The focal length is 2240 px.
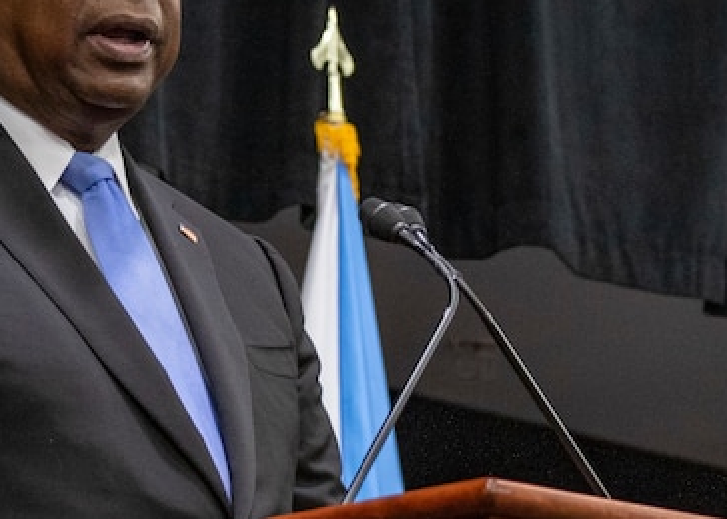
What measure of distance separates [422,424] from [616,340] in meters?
0.47

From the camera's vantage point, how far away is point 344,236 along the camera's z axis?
11.7 ft

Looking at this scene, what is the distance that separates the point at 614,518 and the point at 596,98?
2918 millimetres

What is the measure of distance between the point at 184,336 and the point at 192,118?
70.7 inches

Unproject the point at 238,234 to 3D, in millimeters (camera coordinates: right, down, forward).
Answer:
(-117, -23, 2098)

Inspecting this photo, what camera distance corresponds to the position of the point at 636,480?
5.47 meters

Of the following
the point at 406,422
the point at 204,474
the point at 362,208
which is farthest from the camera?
the point at 406,422

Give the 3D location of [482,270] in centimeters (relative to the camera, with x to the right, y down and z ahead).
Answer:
(24, 2, 453)

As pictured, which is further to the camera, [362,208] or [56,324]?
[362,208]

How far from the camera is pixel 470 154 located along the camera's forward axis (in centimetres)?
394

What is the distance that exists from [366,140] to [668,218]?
637 mm

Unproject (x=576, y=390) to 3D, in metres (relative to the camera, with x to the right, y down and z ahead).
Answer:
(0.49, 0.30, 5.20)

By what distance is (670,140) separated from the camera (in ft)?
13.4

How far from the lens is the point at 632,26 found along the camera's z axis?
13.6 feet

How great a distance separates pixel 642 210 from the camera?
403cm

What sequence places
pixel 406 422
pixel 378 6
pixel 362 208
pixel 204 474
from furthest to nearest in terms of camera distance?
pixel 406 422 → pixel 378 6 → pixel 362 208 → pixel 204 474

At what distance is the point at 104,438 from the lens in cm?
163

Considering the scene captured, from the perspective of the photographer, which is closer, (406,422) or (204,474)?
(204,474)

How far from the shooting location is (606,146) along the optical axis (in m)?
4.04

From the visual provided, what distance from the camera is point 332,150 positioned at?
11.8ft

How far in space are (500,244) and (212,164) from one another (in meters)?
0.55

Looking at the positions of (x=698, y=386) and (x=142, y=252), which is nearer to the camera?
(x=142, y=252)

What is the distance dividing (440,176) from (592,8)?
457 mm
